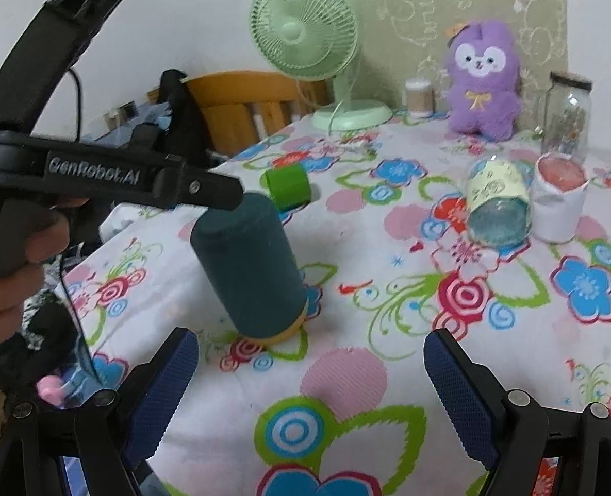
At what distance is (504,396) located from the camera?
6.8cm

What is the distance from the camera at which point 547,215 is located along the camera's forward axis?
241 millimetres

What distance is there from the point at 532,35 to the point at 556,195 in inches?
15.50

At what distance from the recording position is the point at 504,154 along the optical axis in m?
0.41

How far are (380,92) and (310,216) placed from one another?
1.477 feet

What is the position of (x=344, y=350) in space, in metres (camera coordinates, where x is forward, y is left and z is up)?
(0.228, -0.029, -0.077)

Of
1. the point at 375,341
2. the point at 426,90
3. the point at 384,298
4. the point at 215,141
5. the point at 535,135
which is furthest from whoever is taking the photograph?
the point at 215,141

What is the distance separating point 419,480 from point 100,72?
161.9cm

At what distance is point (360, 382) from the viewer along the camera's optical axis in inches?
8.04

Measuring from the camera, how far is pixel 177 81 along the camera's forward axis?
95.1 cm

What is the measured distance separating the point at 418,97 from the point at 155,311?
1.933 ft

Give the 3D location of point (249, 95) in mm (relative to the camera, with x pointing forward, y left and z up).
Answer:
(865, 170, 458)

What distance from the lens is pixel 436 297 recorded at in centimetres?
24.4

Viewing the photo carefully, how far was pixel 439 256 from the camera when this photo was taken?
0.28 meters

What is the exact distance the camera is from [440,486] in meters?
0.13

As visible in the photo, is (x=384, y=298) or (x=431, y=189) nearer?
(x=384, y=298)

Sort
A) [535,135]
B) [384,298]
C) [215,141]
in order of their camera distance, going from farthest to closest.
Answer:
[215,141]
[535,135]
[384,298]

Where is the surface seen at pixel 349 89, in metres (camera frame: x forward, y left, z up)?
(0.592, -0.089, 0.326)

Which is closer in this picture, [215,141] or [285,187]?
[285,187]

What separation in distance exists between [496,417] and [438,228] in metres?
0.27

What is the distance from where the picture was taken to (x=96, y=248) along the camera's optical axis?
89.2cm

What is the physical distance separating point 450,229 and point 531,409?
10.61 inches

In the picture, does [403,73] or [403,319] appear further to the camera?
[403,73]
